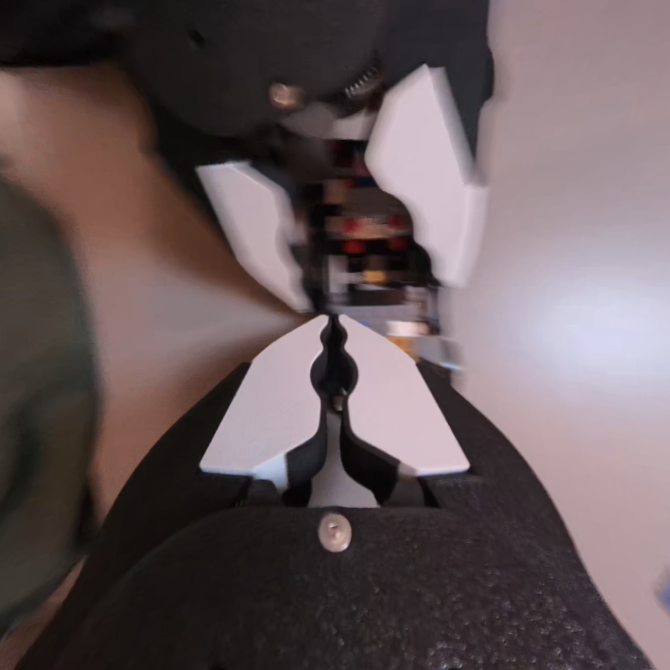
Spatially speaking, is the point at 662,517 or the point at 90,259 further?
the point at 90,259

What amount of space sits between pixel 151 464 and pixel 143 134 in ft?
0.782

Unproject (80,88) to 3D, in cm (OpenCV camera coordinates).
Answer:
(-18.9, -18.3, 20.9)

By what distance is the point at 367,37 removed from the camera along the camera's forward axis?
0.071m

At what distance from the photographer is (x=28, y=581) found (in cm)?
18.6

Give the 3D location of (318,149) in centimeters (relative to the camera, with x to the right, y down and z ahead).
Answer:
(-1.1, -11.9, 18.1)

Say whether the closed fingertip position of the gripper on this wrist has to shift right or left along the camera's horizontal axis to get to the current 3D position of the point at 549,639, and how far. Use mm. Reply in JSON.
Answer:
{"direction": "right", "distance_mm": 30}

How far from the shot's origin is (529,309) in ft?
0.525

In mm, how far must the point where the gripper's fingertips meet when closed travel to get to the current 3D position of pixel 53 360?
189

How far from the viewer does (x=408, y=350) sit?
14.3 centimetres

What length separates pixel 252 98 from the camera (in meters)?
0.083

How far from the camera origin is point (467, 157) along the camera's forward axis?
9.3 centimetres

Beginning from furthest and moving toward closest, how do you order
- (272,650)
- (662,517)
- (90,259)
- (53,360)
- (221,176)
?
1. (90,259)
2. (53,360)
3. (662,517)
4. (221,176)
5. (272,650)

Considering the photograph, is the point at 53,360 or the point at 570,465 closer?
the point at 570,465

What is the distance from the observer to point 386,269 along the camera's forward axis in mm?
165

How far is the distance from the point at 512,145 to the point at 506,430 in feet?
0.543

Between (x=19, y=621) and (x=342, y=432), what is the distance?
1.186ft

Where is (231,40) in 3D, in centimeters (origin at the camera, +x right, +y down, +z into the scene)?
(-2.7, -7.7, 7.4)

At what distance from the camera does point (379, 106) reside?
3.35 inches

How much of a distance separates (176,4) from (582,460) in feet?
0.796

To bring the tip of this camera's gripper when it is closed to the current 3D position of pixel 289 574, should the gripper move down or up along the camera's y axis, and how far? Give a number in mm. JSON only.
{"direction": "down", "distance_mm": 46}

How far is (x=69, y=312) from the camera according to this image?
19.5cm

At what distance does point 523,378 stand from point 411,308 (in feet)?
0.257

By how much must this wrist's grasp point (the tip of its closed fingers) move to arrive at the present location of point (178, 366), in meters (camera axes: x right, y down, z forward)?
(-0.106, 0.030, 0.047)

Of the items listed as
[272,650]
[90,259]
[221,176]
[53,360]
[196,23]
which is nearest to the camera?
[272,650]

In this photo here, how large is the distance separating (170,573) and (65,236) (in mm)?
261
